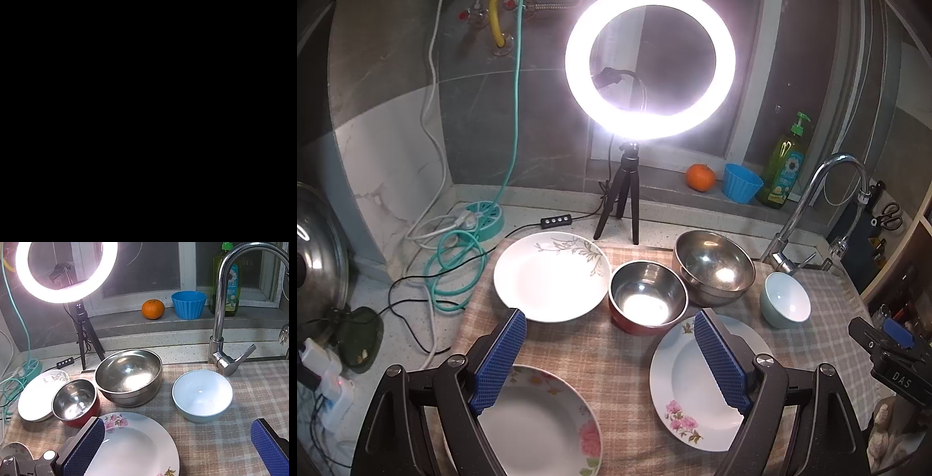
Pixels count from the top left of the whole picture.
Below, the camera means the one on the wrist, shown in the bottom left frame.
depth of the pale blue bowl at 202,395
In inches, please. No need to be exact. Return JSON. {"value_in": 13}
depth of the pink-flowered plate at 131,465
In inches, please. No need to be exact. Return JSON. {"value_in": 10}
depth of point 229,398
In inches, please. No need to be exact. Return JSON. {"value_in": 11}
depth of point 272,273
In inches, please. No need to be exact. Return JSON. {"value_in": 20}
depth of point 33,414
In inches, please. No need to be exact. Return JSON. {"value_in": 15}
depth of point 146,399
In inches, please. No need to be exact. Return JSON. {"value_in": 13}
